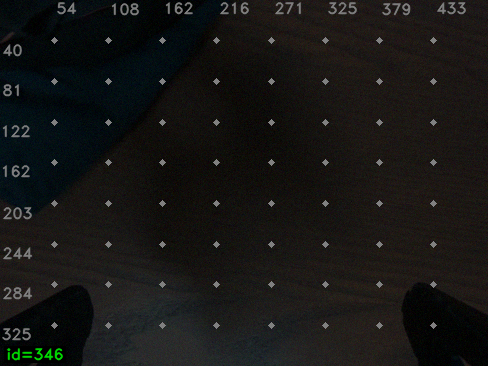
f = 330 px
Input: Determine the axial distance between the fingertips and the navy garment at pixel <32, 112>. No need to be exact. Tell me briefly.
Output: Looks like 10 cm.
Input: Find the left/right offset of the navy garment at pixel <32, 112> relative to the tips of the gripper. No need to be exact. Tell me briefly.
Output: For the navy garment at pixel <32, 112>: 11 cm left.
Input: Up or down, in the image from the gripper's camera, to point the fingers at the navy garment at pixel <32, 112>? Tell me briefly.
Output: Up from the camera's view.
